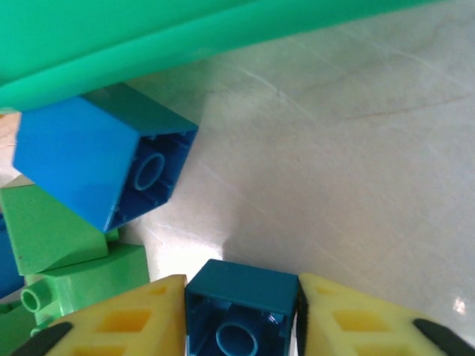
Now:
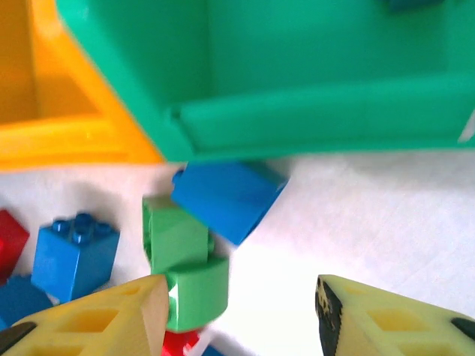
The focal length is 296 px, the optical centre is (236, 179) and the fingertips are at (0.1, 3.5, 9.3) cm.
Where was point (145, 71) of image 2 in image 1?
out of view
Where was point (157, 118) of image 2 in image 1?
out of view
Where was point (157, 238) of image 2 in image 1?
[20, 231]
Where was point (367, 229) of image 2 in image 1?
[317, 188]
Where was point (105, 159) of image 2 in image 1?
out of view
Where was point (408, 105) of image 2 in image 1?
out of view
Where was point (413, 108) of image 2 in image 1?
out of view
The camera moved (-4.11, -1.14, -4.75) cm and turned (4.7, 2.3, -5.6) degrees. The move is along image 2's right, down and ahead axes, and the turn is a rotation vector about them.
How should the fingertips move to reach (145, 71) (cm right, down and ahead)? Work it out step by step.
Match in image 1: out of view, so can't triangulate
Estimated depth ≈ 9.3 cm
Right of the camera = (x − centre x) × depth ÷ focal length = (145 − 236) × 9.3 ÷ 296 = -2.9 cm
Down from the camera = (y − centre y) × depth ÷ focal length = (71 − 179) × 9.3 ÷ 296 = -3.4 cm
From the fingertips = (right, down, depth) − fingertips = (-2.9, -3.4, 9.3) − (0.1, 3.5, 9.3) = (-3.0, -6.9, 0.0) cm
Would closing now pinch that exact spot? no
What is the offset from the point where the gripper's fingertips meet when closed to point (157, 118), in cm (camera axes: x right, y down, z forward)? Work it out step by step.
Match in image 1: out of view, so can't triangulate
Estimated depth ≈ 10.1 cm
Right of the camera = (x − centre x) × depth ÷ focal length = (157 − 236) × 10.1 ÷ 296 = -2.7 cm
Down from the camera = (y − centre y) × depth ÷ focal length = (118 − 179) × 10.1 ÷ 296 = -2.1 cm
From the fingertips = (right, down, depth) − fingertips = (-2.7, -2.1, 10.1) − (0.1, 3.5, 9.3) = (-2.8, -5.6, 0.8) cm
Would closing now pinch that exact spot? no
